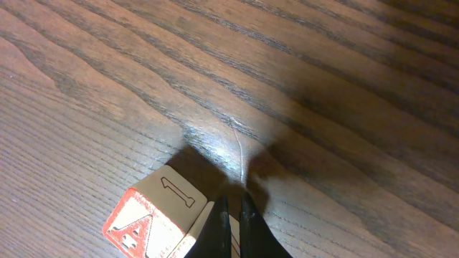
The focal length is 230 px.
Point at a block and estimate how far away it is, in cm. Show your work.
Location: (161, 204)
Edge pixels: (125, 192), (181, 239)
Apparent size = sqrt((181 - 125)^2 + (239 - 192)^2) = 73 px
Real size: about 2.9 cm
Depth = focal length * real size / apparent size = 230 * 2.9 / 73 = 9.1 cm
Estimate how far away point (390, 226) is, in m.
0.101
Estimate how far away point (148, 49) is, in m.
0.114
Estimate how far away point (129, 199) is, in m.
0.094
